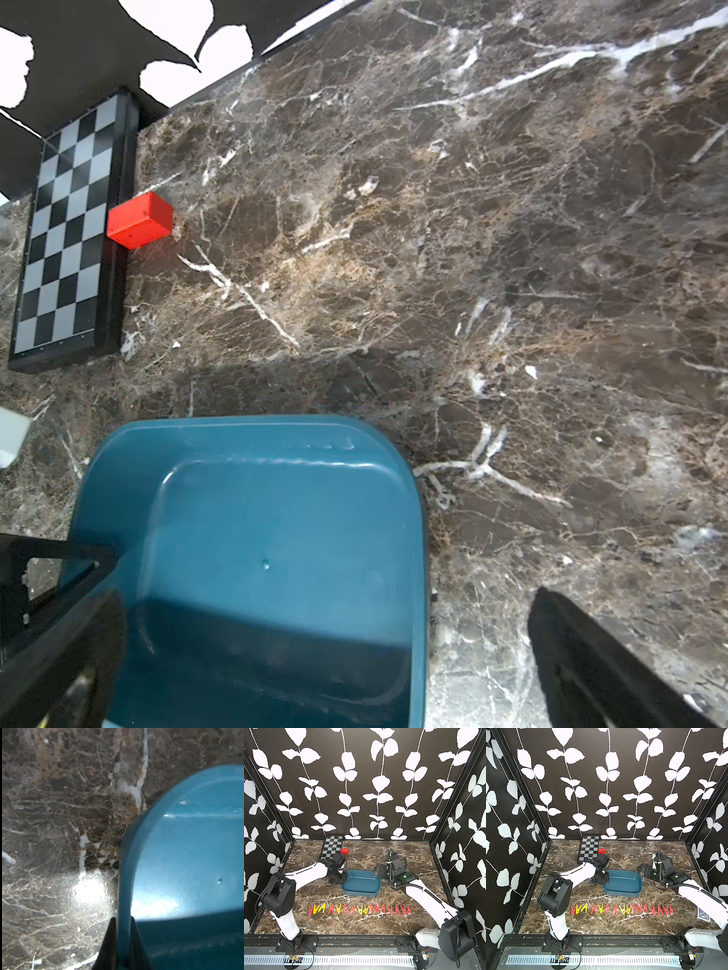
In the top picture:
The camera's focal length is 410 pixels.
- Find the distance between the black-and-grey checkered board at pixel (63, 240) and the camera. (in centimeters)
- 43.7 cm.
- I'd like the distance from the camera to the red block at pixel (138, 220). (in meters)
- 0.389 m.
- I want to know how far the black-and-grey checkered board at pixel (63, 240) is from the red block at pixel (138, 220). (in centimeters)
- 11.2 cm.
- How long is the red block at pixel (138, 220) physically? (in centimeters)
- 6.8 cm.
